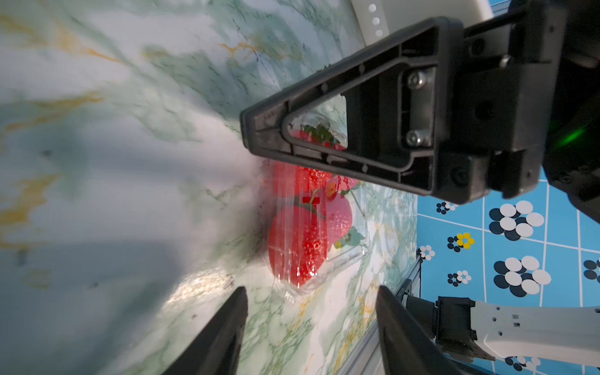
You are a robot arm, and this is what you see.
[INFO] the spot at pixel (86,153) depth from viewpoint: 3 in
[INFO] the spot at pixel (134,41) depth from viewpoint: 3 in
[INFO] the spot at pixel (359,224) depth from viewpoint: 11 in
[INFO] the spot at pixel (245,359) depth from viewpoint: 5 in
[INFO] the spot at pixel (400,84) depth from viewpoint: 3 in
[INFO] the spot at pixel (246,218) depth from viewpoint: 5 in
